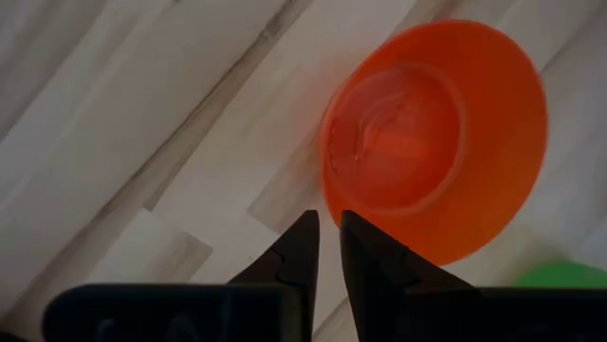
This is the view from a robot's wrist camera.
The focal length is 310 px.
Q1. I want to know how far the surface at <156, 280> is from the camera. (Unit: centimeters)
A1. 17.9 centimeters.

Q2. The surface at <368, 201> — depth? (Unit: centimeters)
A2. 19.0 centimeters.

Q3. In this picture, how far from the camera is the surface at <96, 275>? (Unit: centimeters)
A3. 17.0 centimeters.

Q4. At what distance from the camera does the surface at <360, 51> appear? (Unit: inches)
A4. 6.6 inches.

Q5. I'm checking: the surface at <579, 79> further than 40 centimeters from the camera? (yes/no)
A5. No.

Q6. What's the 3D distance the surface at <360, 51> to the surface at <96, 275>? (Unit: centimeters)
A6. 19.3 centimeters.

